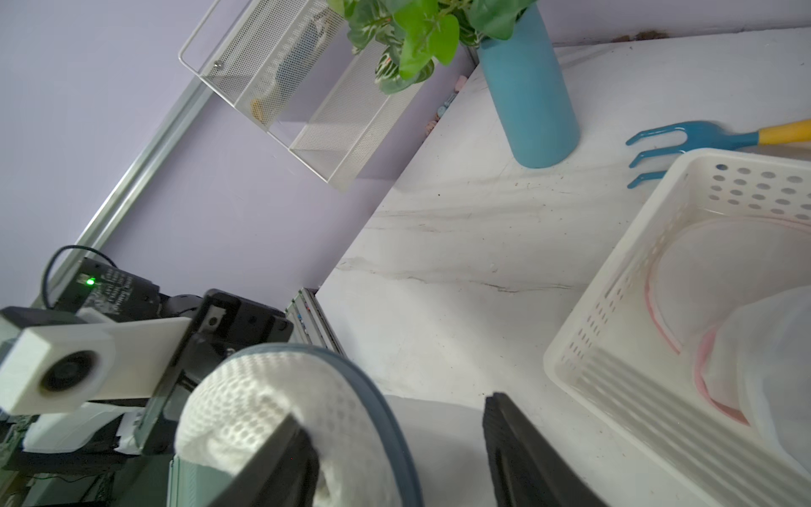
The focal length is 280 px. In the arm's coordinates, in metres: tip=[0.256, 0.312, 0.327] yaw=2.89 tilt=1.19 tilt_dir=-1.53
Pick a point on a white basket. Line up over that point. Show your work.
White basket: at (609, 360)
Spot straight below the gripper: (575, 454)
Offset right in the picture ≈ 0.060 m
Offset up in the picture ≈ 0.078 m
Picture right, in the arm's axes = (cos(yaw), sin(yaw)) = (cos(2.89), sin(2.89)) = (-0.969, 0.249)
Picture up, in the arm's axes = (-sin(yaw), cos(yaw)) = (-0.249, -0.969)
Move = offset right × picture right + offset up × picture up = 0.060 × (-0.969, 0.249) + 0.078 × (-0.249, -0.969) = (-0.078, -0.061) m
Goal = tip + move = (0.256, 0.312) + (-0.078, -0.061) = (0.178, 0.251) m
Distance to move = √((-0.078)² + (-0.061)²) = 0.099 m
Lined up to begin with (within 0.02 m)? 0.099 ≥ 0.02, so no
